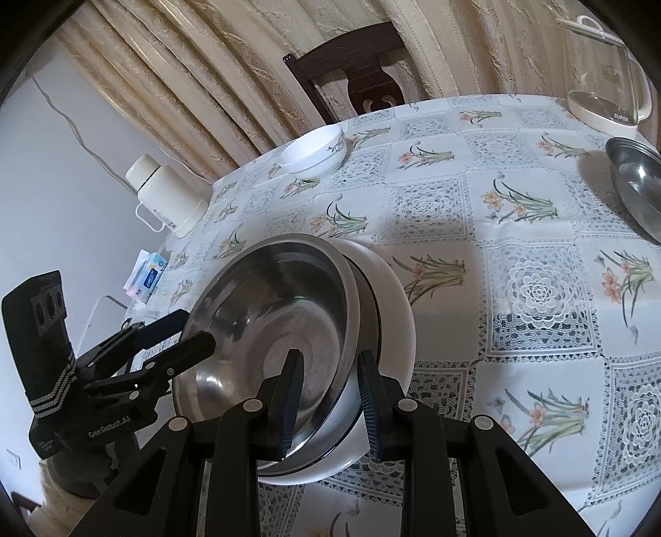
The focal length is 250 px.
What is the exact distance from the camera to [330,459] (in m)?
0.118

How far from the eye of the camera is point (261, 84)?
60.5 centimetres

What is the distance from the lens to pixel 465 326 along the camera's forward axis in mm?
161

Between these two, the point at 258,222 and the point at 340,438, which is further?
the point at 258,222

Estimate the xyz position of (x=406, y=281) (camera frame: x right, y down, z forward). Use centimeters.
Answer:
(6.2, -0.8, 20.6)

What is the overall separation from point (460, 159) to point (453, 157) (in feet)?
0.035

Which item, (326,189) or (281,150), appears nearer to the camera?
(326,189)

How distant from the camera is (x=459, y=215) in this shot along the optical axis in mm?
213

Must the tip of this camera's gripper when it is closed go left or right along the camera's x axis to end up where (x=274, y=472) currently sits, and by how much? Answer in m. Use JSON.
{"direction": "left", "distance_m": 0.033}

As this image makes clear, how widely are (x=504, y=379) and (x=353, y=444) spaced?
10.3 centimetres

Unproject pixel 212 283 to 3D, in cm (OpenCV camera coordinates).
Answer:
(-10.4, -0.6, 20.3)

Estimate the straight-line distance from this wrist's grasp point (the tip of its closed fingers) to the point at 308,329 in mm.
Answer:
60

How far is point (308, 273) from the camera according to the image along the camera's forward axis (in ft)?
0.602

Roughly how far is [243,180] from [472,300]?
1.940 ft

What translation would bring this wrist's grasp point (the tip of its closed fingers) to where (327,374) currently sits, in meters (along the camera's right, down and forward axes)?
(-0.004, 0.017, 0.029)

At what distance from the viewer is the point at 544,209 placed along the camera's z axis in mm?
167

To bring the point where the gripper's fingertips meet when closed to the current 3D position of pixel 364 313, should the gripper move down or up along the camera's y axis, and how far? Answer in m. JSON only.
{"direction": "up", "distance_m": 0.025}

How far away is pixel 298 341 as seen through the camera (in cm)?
18.6

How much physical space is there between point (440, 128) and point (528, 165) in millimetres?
163

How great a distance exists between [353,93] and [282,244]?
0.696 meters

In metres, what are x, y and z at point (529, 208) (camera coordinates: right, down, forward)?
(0.184, -0.078, 0.177)

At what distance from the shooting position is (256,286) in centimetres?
21.0

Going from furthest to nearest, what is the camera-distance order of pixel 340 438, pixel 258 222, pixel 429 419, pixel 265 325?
pixel 258 222 → pixel 265 325 → pixel 340 438 → pixel 429 419

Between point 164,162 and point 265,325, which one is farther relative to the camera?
point 164,162

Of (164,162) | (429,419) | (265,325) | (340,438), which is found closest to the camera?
(429,419)

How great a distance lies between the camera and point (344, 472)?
146 mm

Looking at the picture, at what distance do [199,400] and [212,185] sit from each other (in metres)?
0.694
